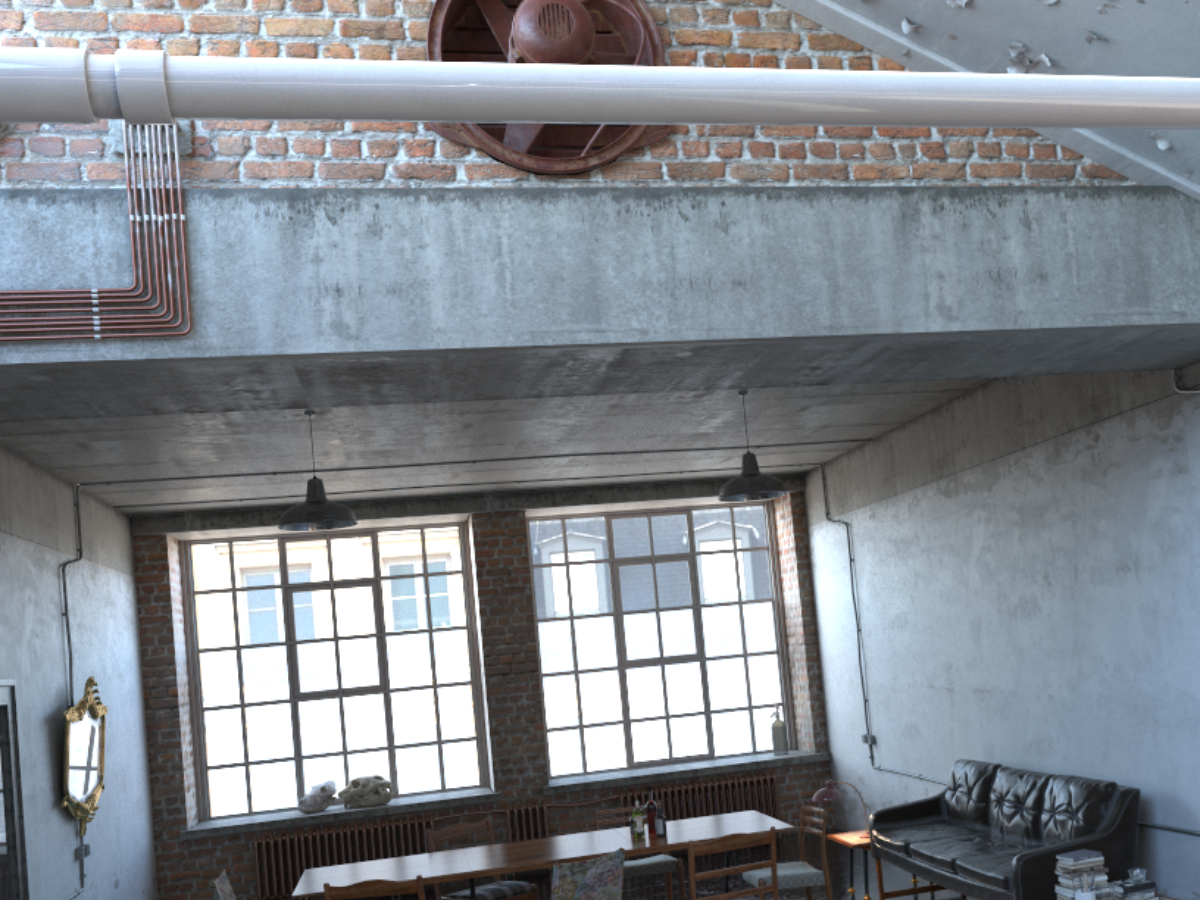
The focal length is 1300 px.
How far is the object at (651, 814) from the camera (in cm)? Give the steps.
Edge pixels: (651, 791), (653, 837)
Real size ≈ 30.8 cm
Size in pixels = √((653 - 651)² + (837 - 791)²) = 46 px
Depth = focal length · real size / size in pixels = 1300 · 30.8 / 46 = 870.4 cm
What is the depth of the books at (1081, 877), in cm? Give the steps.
Edge pixels: (1056, 878), (1107, 877)
Real size ≈ 28.9 cm
Size in pixels = √((1107 - 1056)² + (878 - 877)²) = 51 px
Depth = focal length · real size / size in pixels = 1300 · 28.9 / 51 = 736.7 cm
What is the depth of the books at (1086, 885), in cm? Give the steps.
Edge pixels: (1057, 884), (1108, 882)
Real size ≈ 28.9 cm
Size in pixels = √((1108 - 1057)² + (884 - 882)²) = 51 px
Depth = focal length · real size / size in pixels = 1300 · 28.9 / 51 = 736.7 cm
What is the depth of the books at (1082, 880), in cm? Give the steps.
Edge pixels: (1056, 881), (1108, 881)
Real size ≈ 29.3 cm
Size in pixels = 1108 - 1056 = 52 px
Depth = focal length · real size / size in pixels = 1300 · 29.3 / 52 = 732.5 cm
